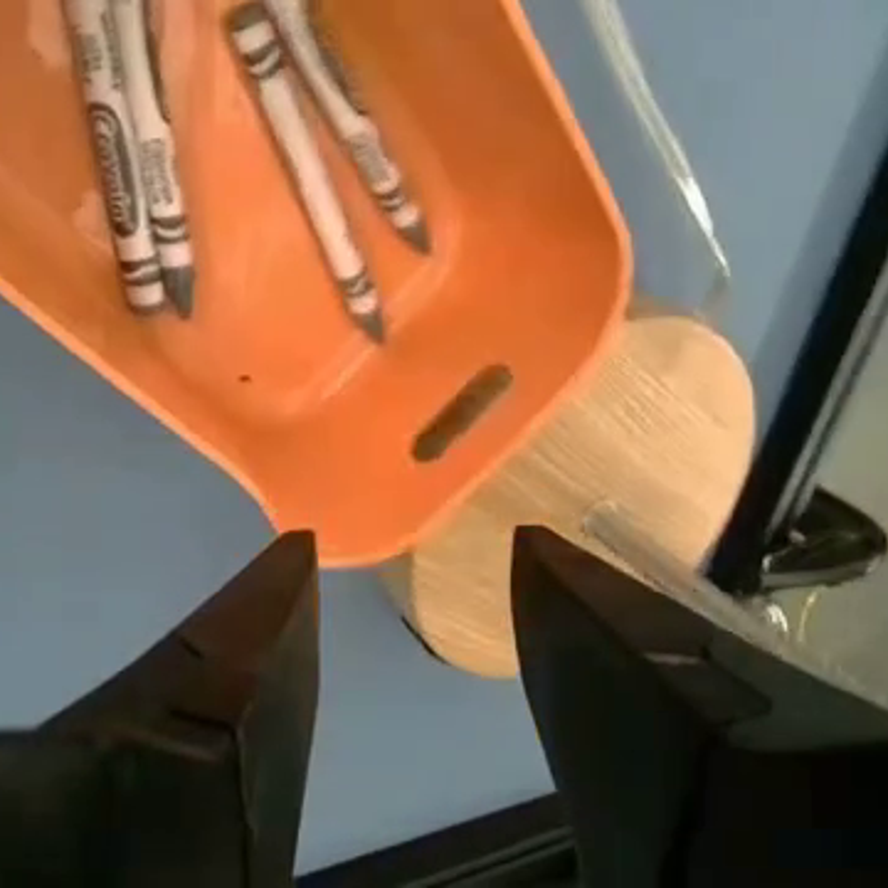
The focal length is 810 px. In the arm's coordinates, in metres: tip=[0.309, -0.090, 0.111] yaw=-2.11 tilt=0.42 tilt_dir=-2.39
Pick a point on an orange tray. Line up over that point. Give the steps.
Orange tray: at (215, 223)
Spot straight below the gripper: (200, 324)
Error right in the picture ≈ 0.006 m
Error up in the picture ≈ 0.026 m
Picture right, in the arm's axes = (cos(yaw), sin(yaw)) = (cos(-2.11), sin(-2.11)) = (-0.513, -0.858)
Picture up, in the arm's axes = (-sin(yaw), cos(yaw)) = (0.858, -0.513)
Move = error right × picture right + error up × picture up = 0.006 × (-0.513, -0.858) + 0.026 × (0.858, -0.513) = (0.019, -0.018) m
New position = tip + move = (0.309, -0.090) + (0.019, -0.018) = (0.328, -0.108) m
Length of the move = √(0.019² + (-0.018)²) = 0.026 m
Already lined up (within 0.02 m)? 0.026 ≥ 0.02, so no
